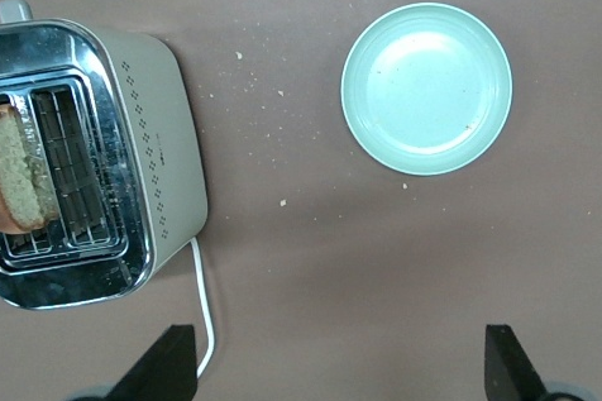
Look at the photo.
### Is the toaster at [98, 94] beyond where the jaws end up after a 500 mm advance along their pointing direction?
no

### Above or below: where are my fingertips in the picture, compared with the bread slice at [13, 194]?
below

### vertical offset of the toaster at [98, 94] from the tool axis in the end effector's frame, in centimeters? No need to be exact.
up by 9 cm

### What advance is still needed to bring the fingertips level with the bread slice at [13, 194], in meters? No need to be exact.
about 0.23 m

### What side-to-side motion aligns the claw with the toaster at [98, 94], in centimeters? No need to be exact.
left by 22 cm

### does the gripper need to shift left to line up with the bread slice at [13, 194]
yes

